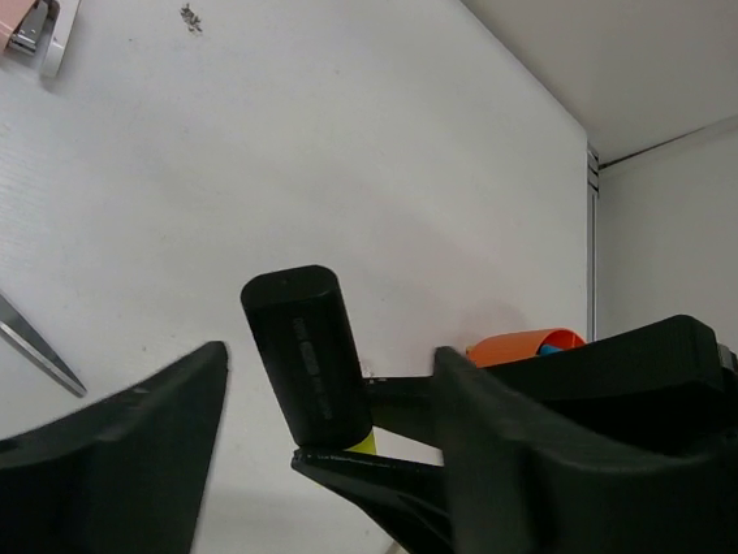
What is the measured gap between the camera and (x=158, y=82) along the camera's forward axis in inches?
13.74

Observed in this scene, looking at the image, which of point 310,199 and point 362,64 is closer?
point 310,199

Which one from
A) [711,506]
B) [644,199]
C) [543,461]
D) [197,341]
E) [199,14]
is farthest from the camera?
[644,199]

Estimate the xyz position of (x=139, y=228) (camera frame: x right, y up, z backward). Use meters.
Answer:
(-0.148, 0.032, -0.323)

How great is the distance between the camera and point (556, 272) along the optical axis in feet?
2.278

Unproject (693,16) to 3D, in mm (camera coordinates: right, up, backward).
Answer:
(388, 312, -635)

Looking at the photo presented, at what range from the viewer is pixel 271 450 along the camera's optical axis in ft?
1.175

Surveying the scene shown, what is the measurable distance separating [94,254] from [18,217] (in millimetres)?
44

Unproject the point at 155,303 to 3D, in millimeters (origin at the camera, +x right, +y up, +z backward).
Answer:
(-137, -17, -321)

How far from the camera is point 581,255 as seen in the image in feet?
2.473

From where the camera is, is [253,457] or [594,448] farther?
[253,457]

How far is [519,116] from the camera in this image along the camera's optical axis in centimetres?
69.7

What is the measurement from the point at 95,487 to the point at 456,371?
79 millimetres

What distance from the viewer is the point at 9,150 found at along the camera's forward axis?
28.0 cm

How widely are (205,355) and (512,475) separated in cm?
8.3

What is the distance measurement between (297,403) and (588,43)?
710 mm

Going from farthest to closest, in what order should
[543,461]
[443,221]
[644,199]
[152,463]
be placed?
[644,199] → [443,221] → [152,463] → [543,461]

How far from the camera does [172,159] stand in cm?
34.6

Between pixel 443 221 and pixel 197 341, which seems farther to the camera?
pixel 443 221

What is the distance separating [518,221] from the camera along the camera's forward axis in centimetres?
64.9

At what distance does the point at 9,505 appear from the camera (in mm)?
52

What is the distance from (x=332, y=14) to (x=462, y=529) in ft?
1.576

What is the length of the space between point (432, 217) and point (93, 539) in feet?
1.585
